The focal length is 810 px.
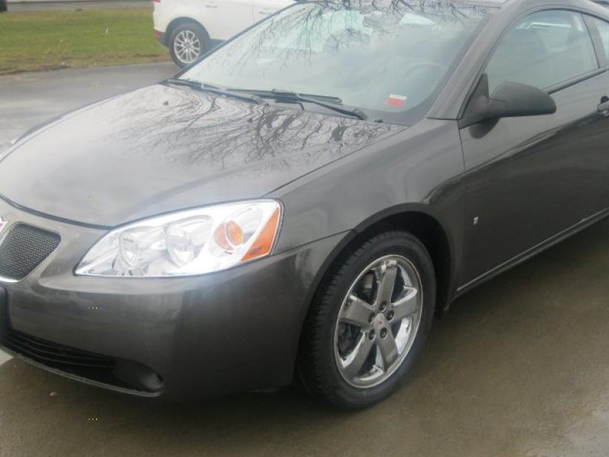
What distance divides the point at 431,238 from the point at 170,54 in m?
11.1

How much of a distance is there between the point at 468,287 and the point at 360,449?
1035 mm

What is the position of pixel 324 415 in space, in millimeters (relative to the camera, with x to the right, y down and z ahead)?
(79, 735, 3189)

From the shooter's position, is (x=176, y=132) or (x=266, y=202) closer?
(x=266, y=202)

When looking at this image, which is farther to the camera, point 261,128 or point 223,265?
point 261,128

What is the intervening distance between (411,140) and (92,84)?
8.64 m

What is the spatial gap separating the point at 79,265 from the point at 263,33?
2178 mm

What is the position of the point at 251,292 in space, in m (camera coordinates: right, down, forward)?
(-0.18, 0.21, 2.69)

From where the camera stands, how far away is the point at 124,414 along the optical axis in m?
3.17

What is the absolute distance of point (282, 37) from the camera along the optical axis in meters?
4.31

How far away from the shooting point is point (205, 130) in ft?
11.2

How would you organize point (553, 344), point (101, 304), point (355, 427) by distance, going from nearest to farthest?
1. point (101, 304)
2. point (355, 427)
3. point (553, 344)

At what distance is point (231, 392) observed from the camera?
283cm

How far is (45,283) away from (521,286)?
276cm

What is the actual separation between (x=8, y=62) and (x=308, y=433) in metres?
11.2

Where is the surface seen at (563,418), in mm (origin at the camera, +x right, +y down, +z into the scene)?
(1025, 753, 3197)

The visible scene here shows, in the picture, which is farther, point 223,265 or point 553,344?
point 553,344

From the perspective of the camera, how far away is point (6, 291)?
2.80 meters

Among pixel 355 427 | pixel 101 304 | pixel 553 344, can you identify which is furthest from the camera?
pixel 553 344

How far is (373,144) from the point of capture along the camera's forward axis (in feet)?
10.5

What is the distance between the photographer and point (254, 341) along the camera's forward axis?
108 inches

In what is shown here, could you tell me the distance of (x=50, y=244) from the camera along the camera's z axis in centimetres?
280

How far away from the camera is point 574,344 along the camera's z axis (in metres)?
3.84
